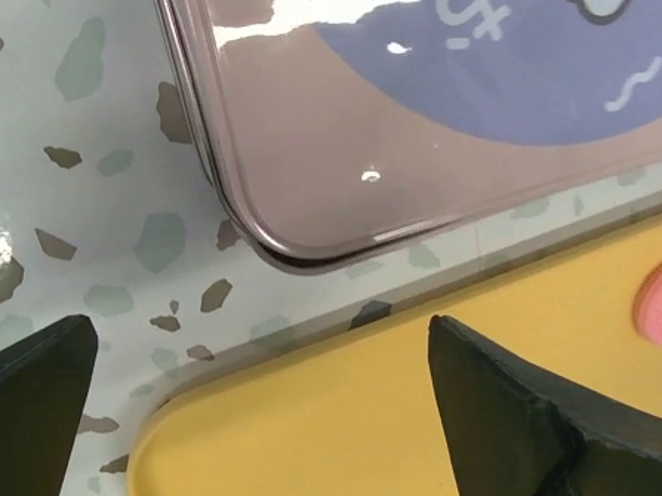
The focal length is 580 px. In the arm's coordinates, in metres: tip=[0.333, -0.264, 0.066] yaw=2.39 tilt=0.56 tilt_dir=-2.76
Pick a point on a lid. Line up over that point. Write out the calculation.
Lid: at (421, 54)
Spot straight below the gripper: (225, 256)
Error right in the image ≈ 0.030 m
Error up in the image ≈ 0.068 m
Image right, in the arm's axes = (cos(yaw), sin(yaw)) = (cos(2.39), sin(2.39)) = (-0.731, 0.683)
Image up, in the arm's axes = (-sin(yaw), cos(yaw)) = (-0.683, -0.731)
Move = error right × image right + error up × image up = 0.030 × (-0.731, 0.683) + 0.068 × (-0.683, -0.731) = (-0.068, -0.029) m
Goal = tip + move = (0.333, -0.264) + (-0.068, -0.029) = (0.265, -0.293) m
Distance to move = √((-0.068)² + (-0.029)²) = 0.074 m
Lined up before moving (within 0.02 m)? 0.074 ≥ 0.02, so no
